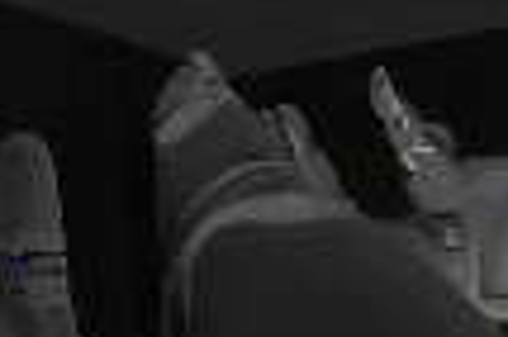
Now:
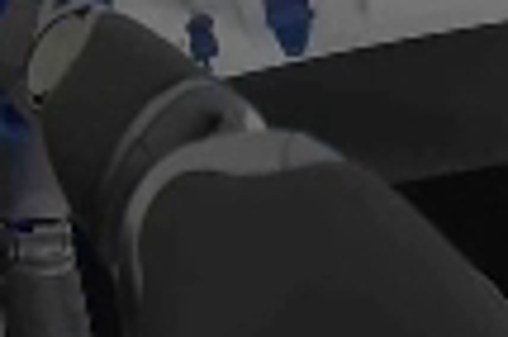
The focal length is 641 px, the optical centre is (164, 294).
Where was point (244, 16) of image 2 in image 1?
out of view
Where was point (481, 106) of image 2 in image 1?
out of view
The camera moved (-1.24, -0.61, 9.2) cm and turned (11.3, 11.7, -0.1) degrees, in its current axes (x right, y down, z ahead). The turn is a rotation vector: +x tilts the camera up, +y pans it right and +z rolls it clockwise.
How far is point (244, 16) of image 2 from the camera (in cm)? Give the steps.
Match in image 1: out of view, so can't triangulate
Estimated depth: about 32.5 cm
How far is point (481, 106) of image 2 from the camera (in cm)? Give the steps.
Match in image 1: out of view, so can't triangulate
Estimated depth: about 52.8 cm
